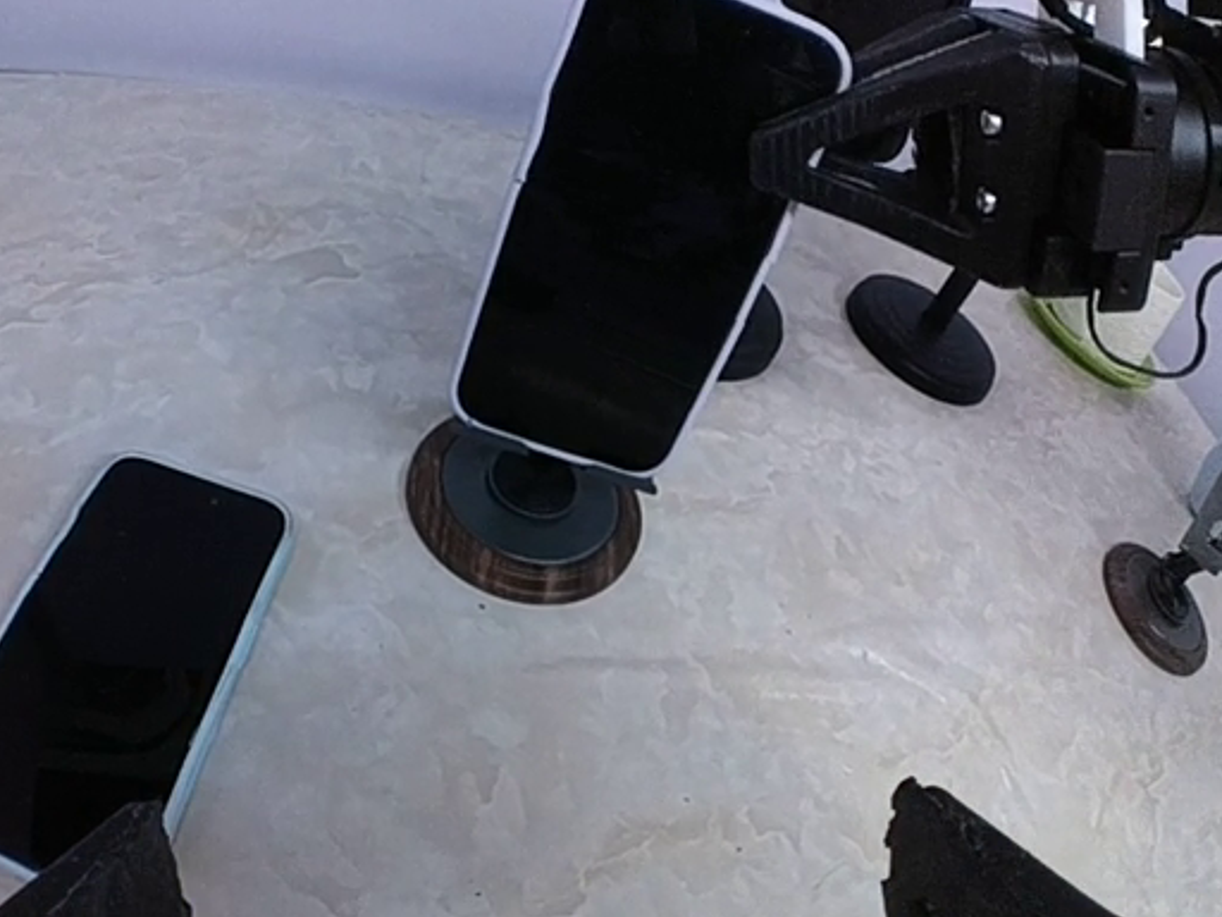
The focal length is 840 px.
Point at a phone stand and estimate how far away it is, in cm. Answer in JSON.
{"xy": [538, 531], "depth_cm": 31.1}
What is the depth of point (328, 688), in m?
0.256
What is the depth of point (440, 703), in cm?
26.4
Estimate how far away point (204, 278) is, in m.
0.373
